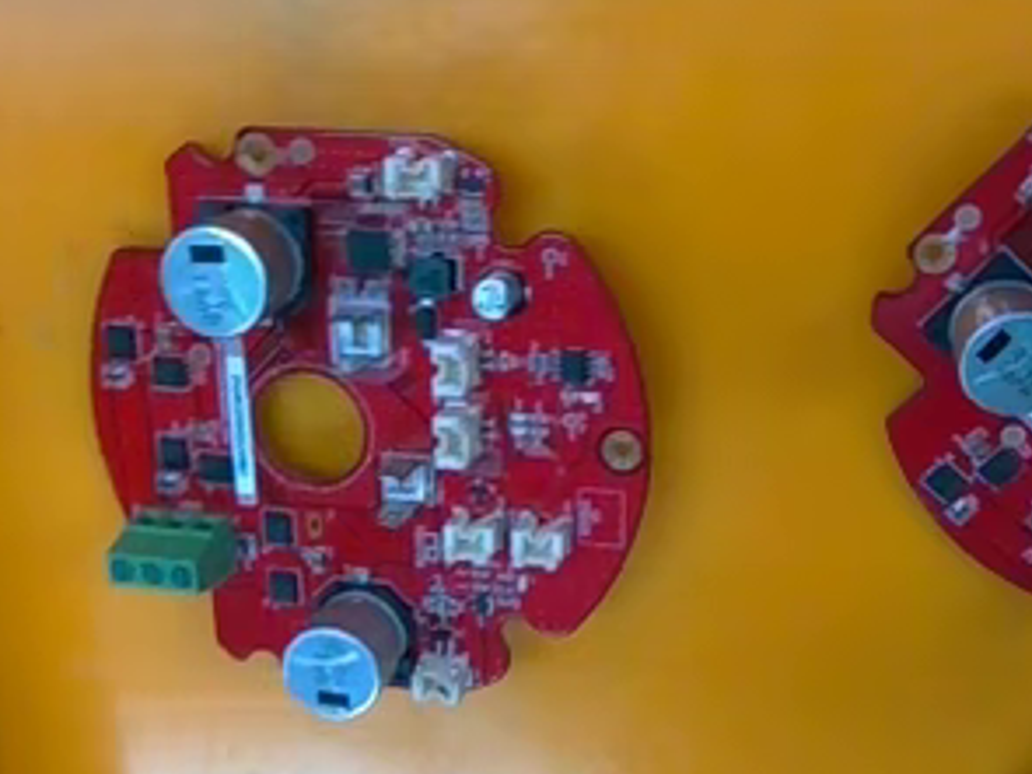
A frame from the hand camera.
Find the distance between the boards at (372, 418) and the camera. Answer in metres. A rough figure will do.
0.22m

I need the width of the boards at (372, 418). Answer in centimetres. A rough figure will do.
9cm

